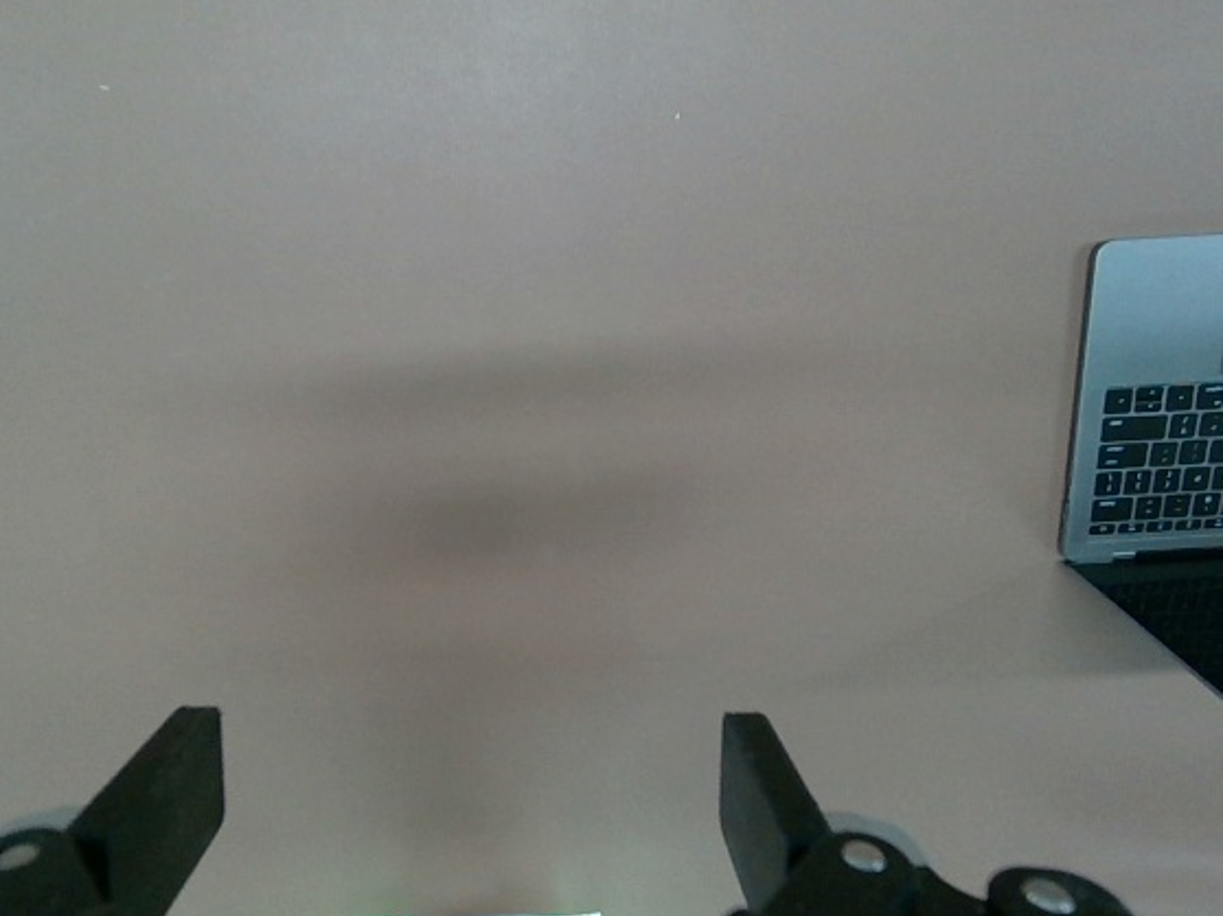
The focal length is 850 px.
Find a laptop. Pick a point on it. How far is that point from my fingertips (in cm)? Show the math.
Where the fingertips would meet: pixel (475, 729), depth ≈ 16.4 cm
Laptop: pixel (1143, 507), depth ≈ 54.7 cm
Ahead = object depth − fingertip depth = 54.7 − 16.4 = 38.3 cm
Right of the fingertips ≈ 41.0 cm
Down from the fingertips ≈ 0.2 cm
Distance = √(ahead² + right² + down²) = √(38.3² + 41.0² + 0.2²) = 56.1 cm
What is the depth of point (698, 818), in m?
0.61
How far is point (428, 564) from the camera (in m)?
0.56
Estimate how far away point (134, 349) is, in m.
0.52
